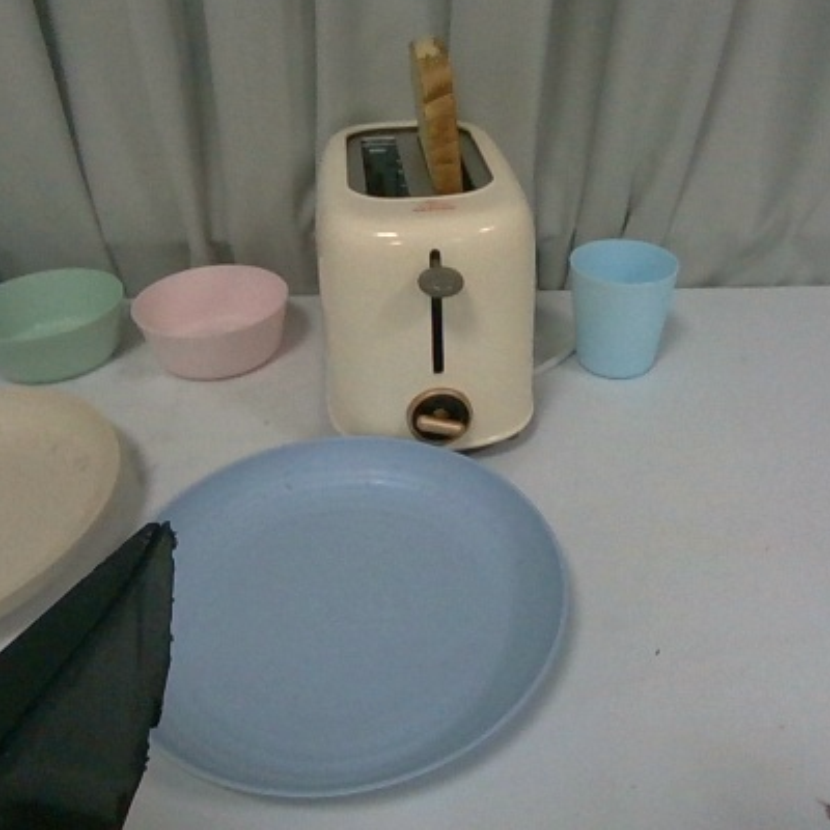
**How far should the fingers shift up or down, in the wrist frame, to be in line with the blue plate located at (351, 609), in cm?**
Down 25.8 cm

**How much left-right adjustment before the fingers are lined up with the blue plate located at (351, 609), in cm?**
Left 3.9 cm

